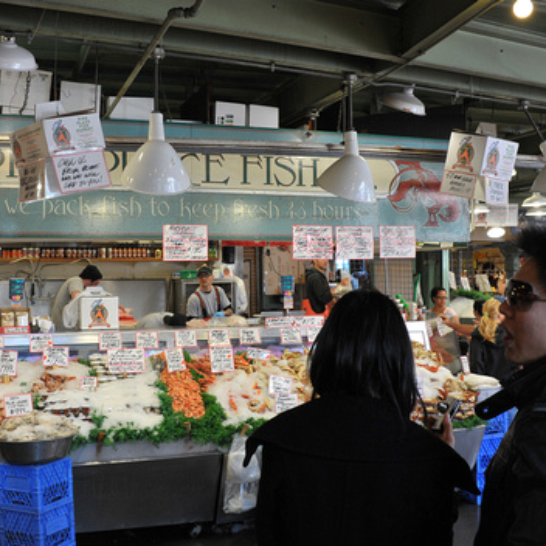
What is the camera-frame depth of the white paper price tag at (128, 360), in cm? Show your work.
Edges: (107, 361), (145, 361)
Actual span parallel to the image plane ~ 28.3 cm
Apparent span = 145 - 107 = 38 px
Focal length ~ 650 px
Distance = focal length * actual span / apparent span = 650 * 28.3 / 38 = 484.1 cm
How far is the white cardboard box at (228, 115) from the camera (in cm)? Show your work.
Edges: (214, 113), (246, 113)
Actual span parallel to the image plane ~ 33.5 cm
Apparent span = 246 - 214 = 32 px
Distance = focal length * actual span / apparent span = 650 * 33.5 / 32 = 680.5 cm
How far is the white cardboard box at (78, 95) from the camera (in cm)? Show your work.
Edges: (59, 96), (101, 96)
Actual span parallel to the image plane ~ 40.4 cm
Apparent span = 101 - 59 = 42 px
Distance = focal length * actual span / apparent span = 650 * 40.4 / 42 = 625.2 cm
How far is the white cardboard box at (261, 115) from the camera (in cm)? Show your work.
Edges: (247, 116), (279, 116)
Actual span parallel to the image plane ~ 33.1 cm
Apparent span = 279 - 247 = 32 px
Distance = focal length * actual span / apparent span = 650 * 33.1 / 32 = 672.3 cm
